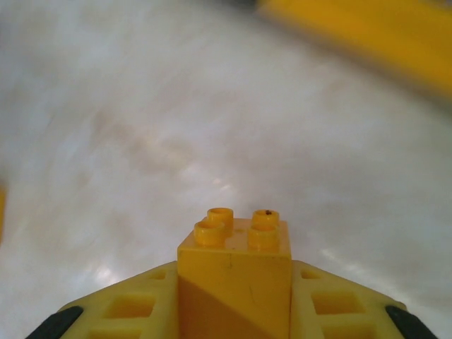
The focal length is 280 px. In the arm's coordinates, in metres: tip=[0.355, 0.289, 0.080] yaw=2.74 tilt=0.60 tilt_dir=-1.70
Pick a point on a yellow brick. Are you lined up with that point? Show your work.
Yellow brick: at (234, 271)
Where the gripper would land if it went straight down: (228, 277)
Error right in the image ~ 0.005 m
Error up in the image ~ 0.006 m
Image right, in the arm's axes = (cos(yaw), sin(yaw)) = (cos(2.74), sin(2.74)) = (-0.920, 0.391)
Image up, in the arm's axes = (-sin(yaw), cos(yaw)) = (-0.391, -0.920)
Move = error right * image right + error up * image up = 0.005 * (-0.920, 0.391) + 0.006 * (-0.391, -0.920) = (-0.007, -0.004) m
New position = tip + move = (0.355, 0.289) + (-0.007, -0.004) = (0.348, 0.285) m
Distance to move = sqrt((-0.007)**2 + (-0.004)**2) = 0.008 m
Lined up (within 0.02 m)? 0.008 < 0.02, so yes
